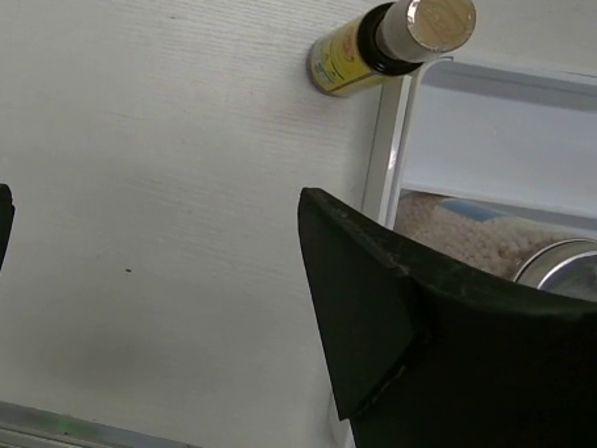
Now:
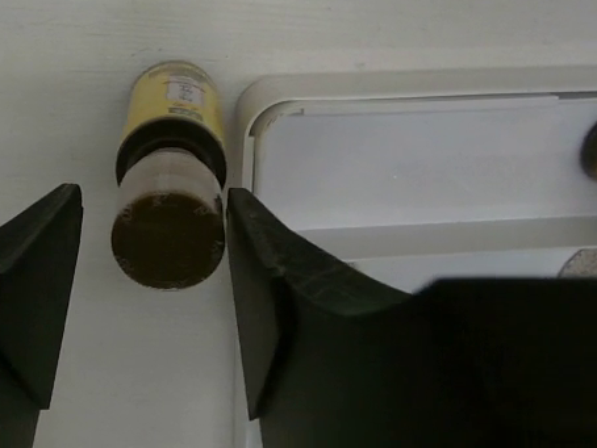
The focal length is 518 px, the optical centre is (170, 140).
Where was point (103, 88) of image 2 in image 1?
[287, 45]
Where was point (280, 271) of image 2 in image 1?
on the gripper
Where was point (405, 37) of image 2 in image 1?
[519, 48]
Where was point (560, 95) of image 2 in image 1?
out of view
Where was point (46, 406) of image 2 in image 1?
on the gripper
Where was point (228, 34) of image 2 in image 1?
hidden
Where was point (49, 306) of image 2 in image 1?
on the gripper
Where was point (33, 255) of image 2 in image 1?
on the gripper
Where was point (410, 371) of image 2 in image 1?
on the gripper
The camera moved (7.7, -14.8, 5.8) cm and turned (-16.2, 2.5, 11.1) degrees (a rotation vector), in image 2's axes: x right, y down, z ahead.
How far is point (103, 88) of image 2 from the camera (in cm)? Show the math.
Same point in image 1: (287, 45)
Lens distortion: small
With the camera's turn undone = (287, 45) rotated by (16.2, -2.5, -11.1) degrees = (237, -138)
Disparity in y = -138 − 88 = -226 px
Pixels from centre = -138 − 140 = -278 px
Depth = (focal length × move down − pixels from centre × move ahead) ÷ disparity = (518 × (-14.8) − (-278) × 5.8) ÷ (-226) = (-7666.4 − (-1612.4)) ÷ (-226) = -6054 ÷ (-226) = 26.8 cm
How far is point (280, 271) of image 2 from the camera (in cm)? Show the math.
Same point in image 1: it moves with the camera, so can't triangulate
Estimated depth ≈ 8.4 cm
